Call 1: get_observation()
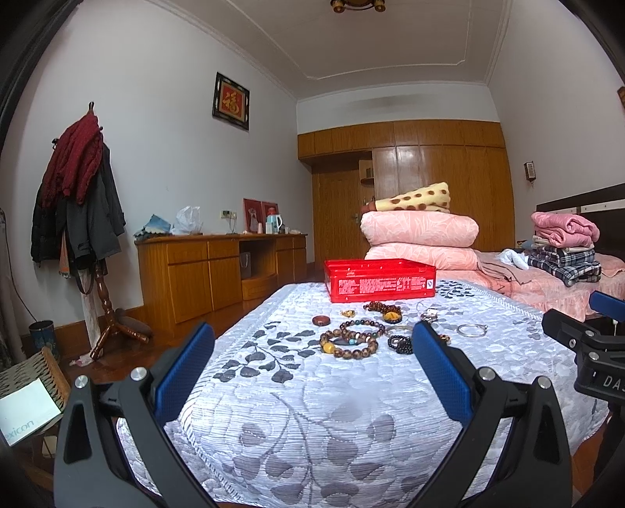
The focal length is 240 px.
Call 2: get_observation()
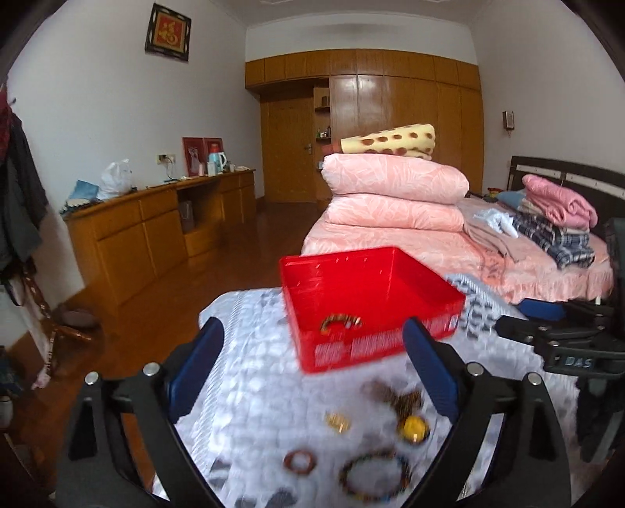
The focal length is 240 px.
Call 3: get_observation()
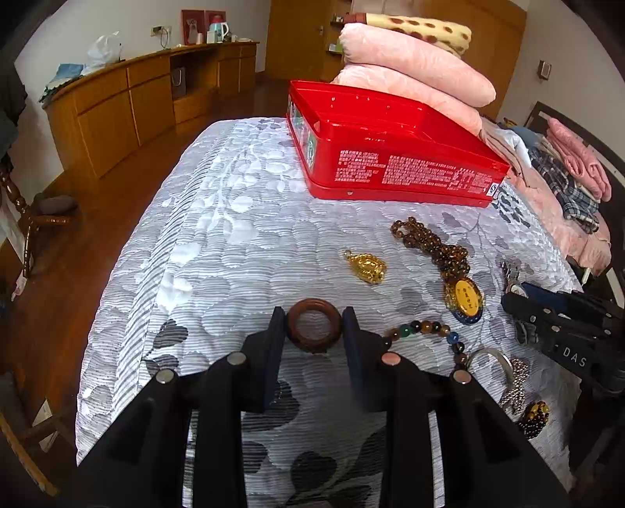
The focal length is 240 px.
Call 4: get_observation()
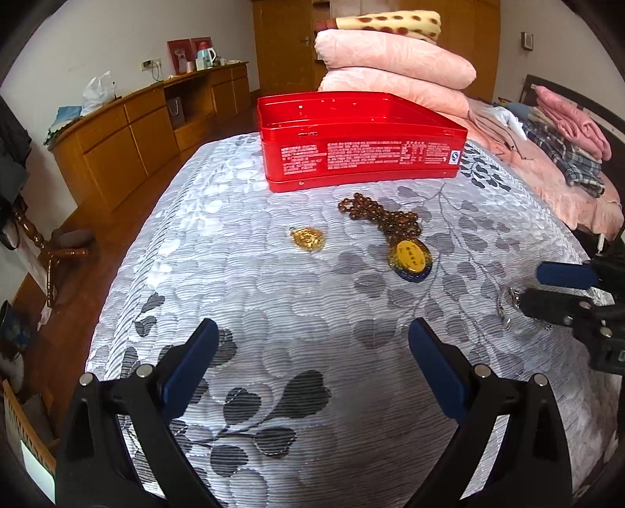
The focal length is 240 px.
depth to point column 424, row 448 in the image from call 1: 114 mm
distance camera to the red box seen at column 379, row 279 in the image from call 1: 488 mm
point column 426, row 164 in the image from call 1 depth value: 3255 mm
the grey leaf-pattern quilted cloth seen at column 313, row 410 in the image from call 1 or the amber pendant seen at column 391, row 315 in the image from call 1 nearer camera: the grey leaf-pattern quilted cloth
